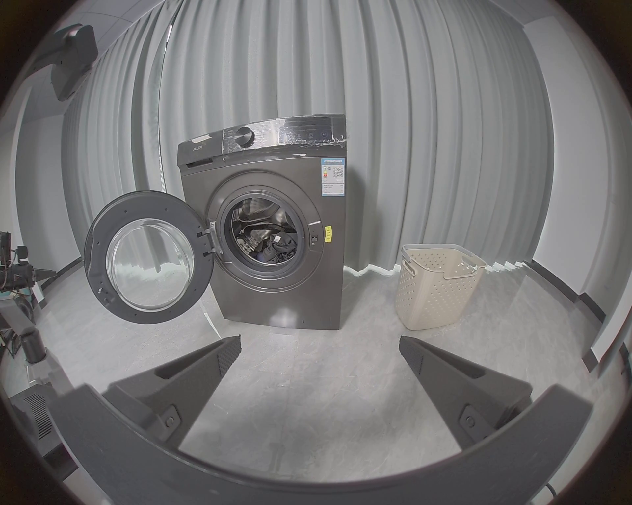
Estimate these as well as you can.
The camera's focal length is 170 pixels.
- Looking at this photo, what's the depth of the spot at (449, 219)?
a. 167 centimeters b. 101 centimeters c. 276 centimeters
- b
- what is distance of the spot at (198, 125) to the camera
a. 82 centimeters b. 39 centimeters
- a
- Is the spot at (324, 343) more in the foreground than the spot at (456, 210)?
a. No b. Yes
- b
- In this picture, how far from the camera is the spot at (352, 333)?
a. 141 centimeters b. 39 centimeters c. 75 centimeters d. 267 centimeters
- c
- Depth estimate for the spot at (429, 323), please.
a. 145 centimeters b. 68 centimeters
- b
- Work out how far the spot at (283, 335) is from the camera's viewpoint.
a. 305 centimeters b. 75 centimeters c. 151 centimeters d. 37 centimeters
- b
